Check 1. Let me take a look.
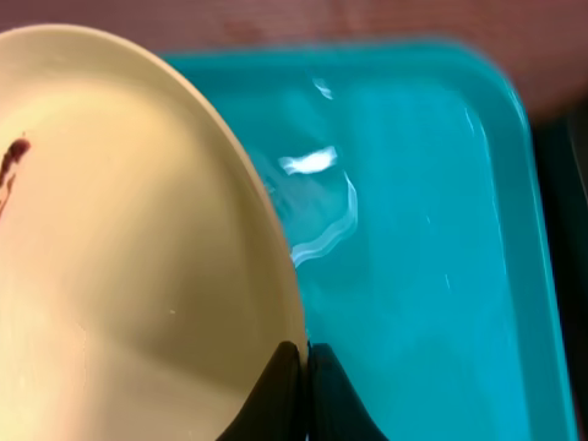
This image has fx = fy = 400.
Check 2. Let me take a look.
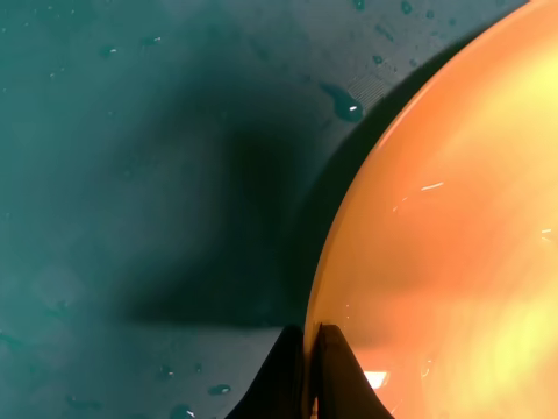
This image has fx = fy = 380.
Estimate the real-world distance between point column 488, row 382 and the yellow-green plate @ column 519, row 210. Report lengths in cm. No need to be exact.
Somewhere around 5 centimetres.
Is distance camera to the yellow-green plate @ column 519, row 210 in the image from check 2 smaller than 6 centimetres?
Nope
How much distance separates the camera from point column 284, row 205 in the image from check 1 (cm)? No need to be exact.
About 19 centimetres.
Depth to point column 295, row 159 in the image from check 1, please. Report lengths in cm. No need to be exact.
Depth: 19 centimetres.
